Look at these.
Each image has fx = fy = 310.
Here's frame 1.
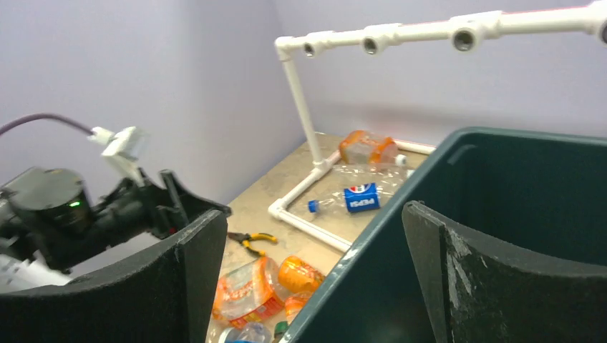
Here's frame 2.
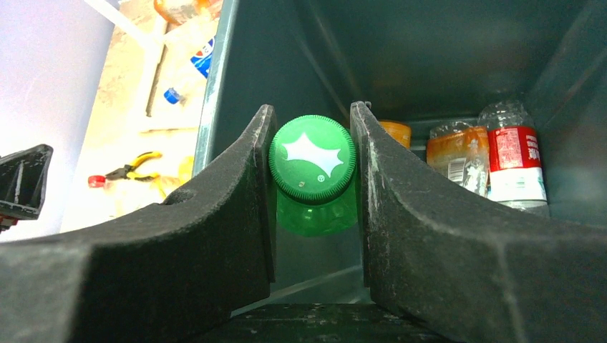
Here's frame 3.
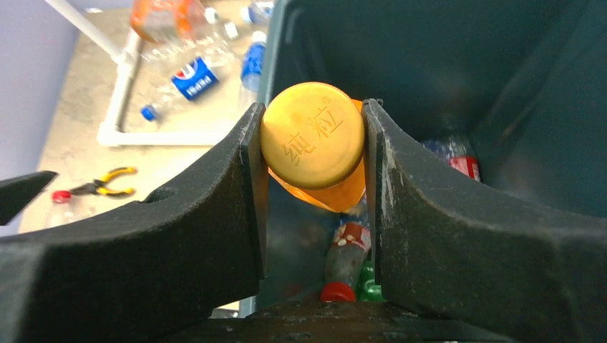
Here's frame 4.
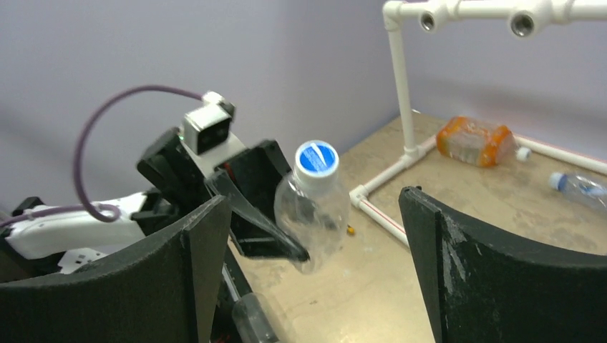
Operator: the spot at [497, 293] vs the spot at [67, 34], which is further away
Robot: The spot at [67, 34]
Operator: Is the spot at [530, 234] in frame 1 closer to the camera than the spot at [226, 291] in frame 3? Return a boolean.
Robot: False
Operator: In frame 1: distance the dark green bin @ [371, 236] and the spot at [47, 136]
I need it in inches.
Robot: 28 inches
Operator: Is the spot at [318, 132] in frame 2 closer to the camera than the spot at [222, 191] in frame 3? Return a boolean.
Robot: False
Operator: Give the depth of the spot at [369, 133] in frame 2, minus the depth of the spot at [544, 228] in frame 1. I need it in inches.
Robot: -7 inches
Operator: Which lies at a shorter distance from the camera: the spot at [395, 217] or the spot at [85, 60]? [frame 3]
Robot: The spot at [395, 217]
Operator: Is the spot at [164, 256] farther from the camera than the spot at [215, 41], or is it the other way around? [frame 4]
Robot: The spot at [215, 41]
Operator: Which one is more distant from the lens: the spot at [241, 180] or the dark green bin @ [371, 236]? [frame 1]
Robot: The spot at [241, 180]
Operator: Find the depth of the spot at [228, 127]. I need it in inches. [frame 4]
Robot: 13 inches
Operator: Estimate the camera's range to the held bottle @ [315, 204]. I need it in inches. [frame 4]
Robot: 9 inches
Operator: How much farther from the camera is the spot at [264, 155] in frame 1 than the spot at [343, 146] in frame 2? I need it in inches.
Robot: 34 inches
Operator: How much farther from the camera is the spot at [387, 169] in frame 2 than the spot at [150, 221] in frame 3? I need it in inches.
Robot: 1 inch
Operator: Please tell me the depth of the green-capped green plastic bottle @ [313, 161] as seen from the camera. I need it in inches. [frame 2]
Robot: 4 inches
